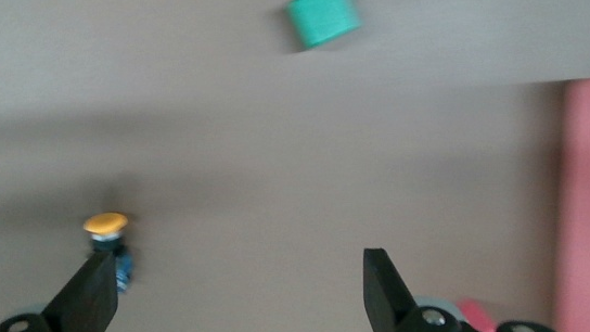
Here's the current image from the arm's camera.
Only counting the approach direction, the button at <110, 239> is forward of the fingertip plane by 10.4 in.
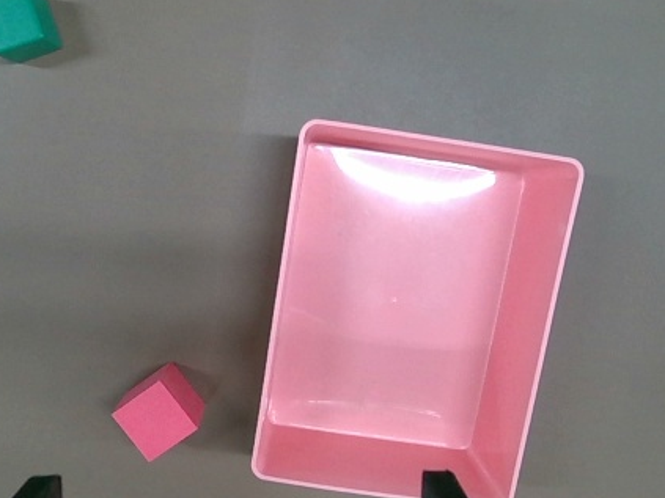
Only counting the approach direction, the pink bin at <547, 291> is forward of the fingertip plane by 14.4 in.
